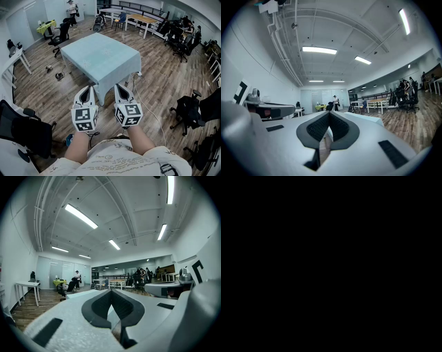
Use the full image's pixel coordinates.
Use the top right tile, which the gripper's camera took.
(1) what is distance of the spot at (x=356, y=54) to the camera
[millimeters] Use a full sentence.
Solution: The depth of the spot at (x=356, y=54) is 2785 millimeters.
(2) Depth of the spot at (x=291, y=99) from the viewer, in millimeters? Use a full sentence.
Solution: The distance between the lens and the spot at (x=291, y=99) is 3208 millimeters.
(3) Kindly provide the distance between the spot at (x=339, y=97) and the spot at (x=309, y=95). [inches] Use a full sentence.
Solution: The actual distance between the spot at (x=339, y=97) and the spot at (x=309, y=95) is close to 126.3 inches.
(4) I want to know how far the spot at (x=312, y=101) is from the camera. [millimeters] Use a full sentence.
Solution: The camera sees the spot at (x=312, y=101) at a depth of 4850 millimeters.
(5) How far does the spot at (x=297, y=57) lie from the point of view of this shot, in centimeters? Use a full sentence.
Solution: The z-distance from the camera to the spot at (x=297, y=57) is 262.2 centimeters.
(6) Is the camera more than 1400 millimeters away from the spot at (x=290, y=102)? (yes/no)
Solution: yes
